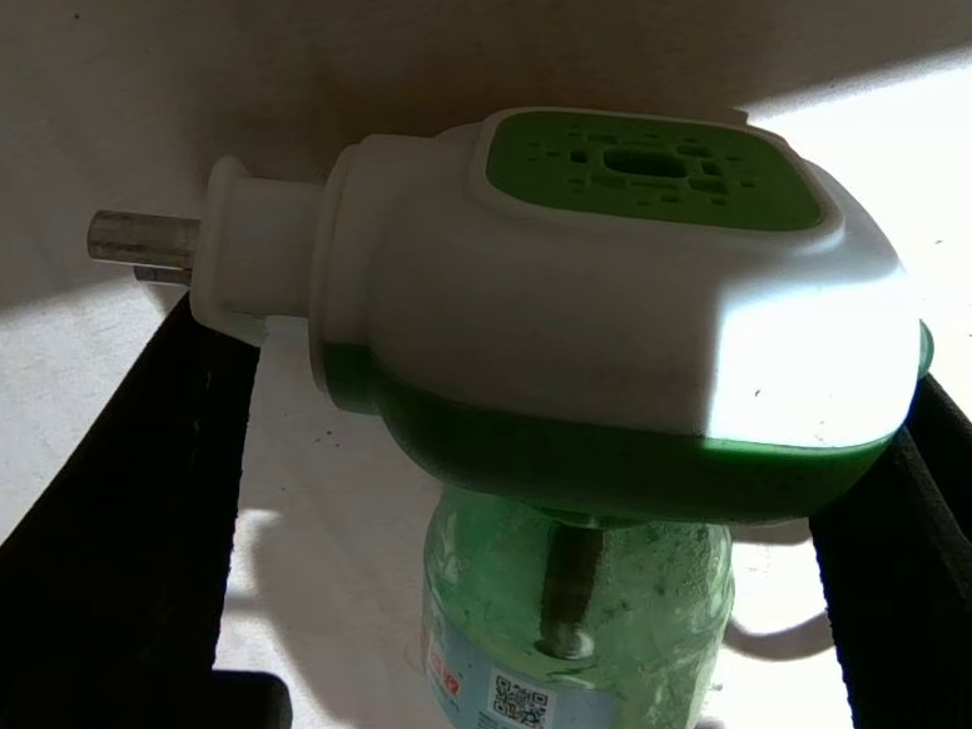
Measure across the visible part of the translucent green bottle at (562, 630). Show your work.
True size ≈ 4.6 cm
Edge pixels: (424, 611), (716, 652)
Size in pixels = √((716 - 424)² + (652 - 611)²) = 295 px
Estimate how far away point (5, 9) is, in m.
0.118
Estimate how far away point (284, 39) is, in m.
0.117
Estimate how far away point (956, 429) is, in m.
0.101
